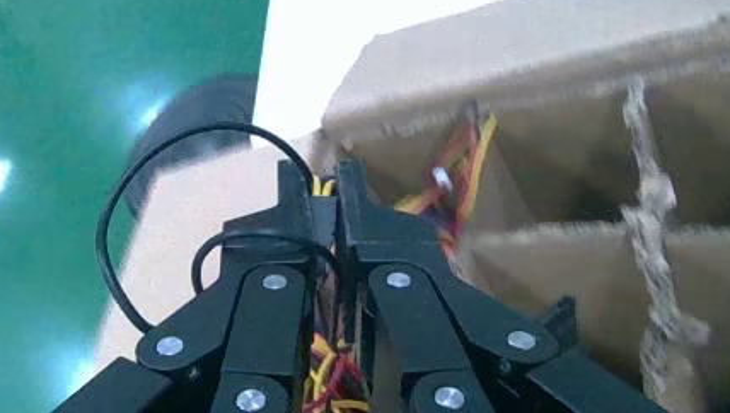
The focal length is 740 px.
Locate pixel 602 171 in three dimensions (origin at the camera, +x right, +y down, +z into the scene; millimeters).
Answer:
(127, -20, 421)

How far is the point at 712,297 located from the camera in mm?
349

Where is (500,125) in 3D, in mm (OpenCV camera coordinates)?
(69, -43, 401)

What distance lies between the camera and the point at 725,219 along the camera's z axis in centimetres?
43.7

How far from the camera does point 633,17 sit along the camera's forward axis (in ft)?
1.26

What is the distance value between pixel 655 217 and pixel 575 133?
0.275 feet

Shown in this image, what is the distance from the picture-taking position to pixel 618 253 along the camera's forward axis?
0.35 m

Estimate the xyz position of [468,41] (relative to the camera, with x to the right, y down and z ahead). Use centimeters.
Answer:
(5.6, -9.3, 42.4)

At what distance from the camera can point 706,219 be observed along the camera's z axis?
0.44 meters

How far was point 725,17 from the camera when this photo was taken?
1.170 ft

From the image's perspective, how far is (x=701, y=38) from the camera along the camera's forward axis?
0.36 metres

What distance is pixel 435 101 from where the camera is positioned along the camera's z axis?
39.6cm

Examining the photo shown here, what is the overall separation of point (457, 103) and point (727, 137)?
134 mm

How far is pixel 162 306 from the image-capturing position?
42.1 centimetres
